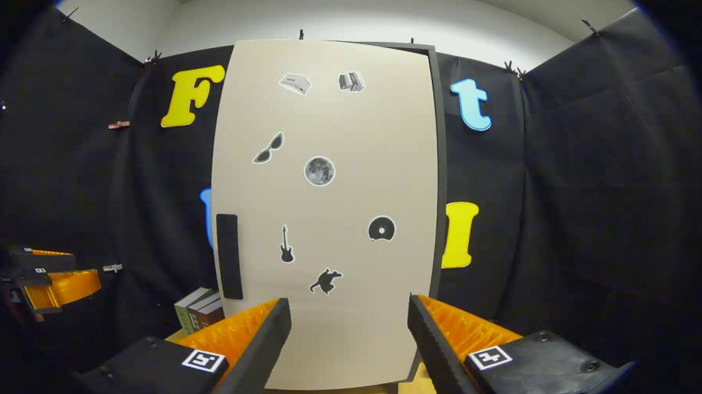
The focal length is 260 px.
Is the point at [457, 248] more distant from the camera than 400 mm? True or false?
True

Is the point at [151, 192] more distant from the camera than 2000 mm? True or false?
False

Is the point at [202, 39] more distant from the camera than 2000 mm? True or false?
False

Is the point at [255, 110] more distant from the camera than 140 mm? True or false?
True

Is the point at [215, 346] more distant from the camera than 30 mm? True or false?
True

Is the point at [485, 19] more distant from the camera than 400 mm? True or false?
True

